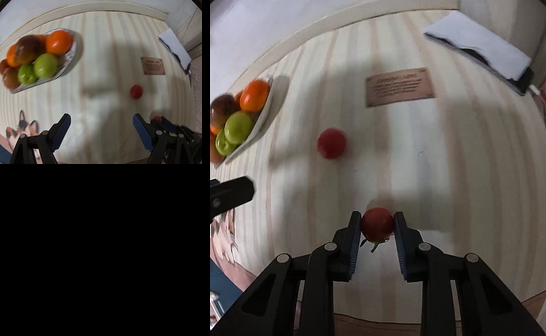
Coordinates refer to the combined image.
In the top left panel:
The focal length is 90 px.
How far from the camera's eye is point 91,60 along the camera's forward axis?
0.200 meters

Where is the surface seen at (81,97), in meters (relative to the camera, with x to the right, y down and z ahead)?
(-0.043, 0.032, 0.183)

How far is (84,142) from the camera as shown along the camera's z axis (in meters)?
0.161

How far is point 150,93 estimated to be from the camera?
0.606 ft

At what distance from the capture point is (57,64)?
0.534 ft

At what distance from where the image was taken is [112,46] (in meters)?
0.208

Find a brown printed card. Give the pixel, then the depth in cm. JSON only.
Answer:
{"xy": [153, 65], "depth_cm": 19.9}

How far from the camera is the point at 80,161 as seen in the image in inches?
5.83

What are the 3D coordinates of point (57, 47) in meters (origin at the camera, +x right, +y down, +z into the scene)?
(-0.089, -0.073, 0.156)

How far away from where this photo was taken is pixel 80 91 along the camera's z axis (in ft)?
0.608

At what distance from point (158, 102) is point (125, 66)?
0.401 feet

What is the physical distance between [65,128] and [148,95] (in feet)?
0.602

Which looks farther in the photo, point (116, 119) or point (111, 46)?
point (111, 46)

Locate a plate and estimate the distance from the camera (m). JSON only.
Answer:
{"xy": [70, 55], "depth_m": 0.180}

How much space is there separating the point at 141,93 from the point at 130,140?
0.369ft

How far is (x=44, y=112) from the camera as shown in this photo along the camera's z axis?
0.573ft

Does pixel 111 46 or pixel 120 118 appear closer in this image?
pixel 120 118

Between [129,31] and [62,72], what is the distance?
8.43 inches
